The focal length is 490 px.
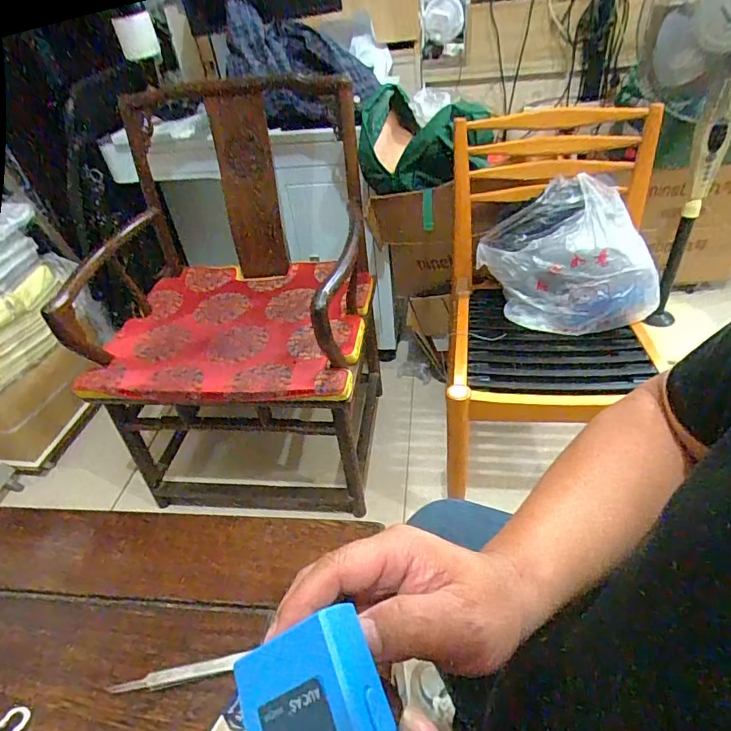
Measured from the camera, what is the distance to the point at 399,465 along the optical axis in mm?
1339

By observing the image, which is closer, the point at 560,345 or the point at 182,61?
the point at 560,345

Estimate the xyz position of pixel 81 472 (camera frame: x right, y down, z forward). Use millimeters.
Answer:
(-835, 314, 1443)

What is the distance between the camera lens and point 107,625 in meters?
0.375

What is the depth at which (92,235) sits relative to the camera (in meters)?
1.485

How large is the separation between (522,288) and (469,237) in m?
0.199

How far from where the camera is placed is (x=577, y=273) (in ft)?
3.341

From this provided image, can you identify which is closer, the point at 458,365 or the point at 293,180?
the point at 458,365

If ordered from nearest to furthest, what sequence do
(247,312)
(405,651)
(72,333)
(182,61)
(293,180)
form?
(405,651) < (72,333) < (247,312) < (293,180) < (182,61)

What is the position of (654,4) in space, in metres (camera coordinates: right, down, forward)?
(0.808, -1.011, 1.375)

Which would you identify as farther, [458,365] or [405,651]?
[458,365]

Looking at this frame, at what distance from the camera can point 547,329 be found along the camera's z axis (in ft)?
3.519

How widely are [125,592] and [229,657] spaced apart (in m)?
0.111

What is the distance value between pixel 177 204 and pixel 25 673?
132.7cm

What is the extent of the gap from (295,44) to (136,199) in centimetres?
58.2

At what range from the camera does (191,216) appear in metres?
1.465

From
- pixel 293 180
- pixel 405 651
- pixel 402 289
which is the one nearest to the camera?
pixel 405 651

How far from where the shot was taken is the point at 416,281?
1424mm

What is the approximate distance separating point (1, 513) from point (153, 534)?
158 mm

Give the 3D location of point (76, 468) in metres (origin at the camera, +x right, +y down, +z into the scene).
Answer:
(-0.857, 0.306, 1.458)

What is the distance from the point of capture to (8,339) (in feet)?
4.079

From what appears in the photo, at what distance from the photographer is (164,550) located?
418mm

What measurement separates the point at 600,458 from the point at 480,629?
0.172 m
